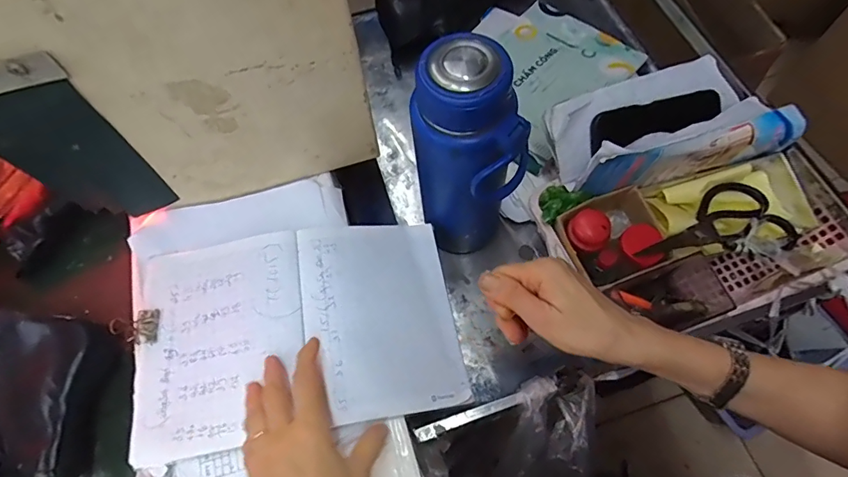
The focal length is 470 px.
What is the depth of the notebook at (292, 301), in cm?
47.2
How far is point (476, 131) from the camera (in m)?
0.445
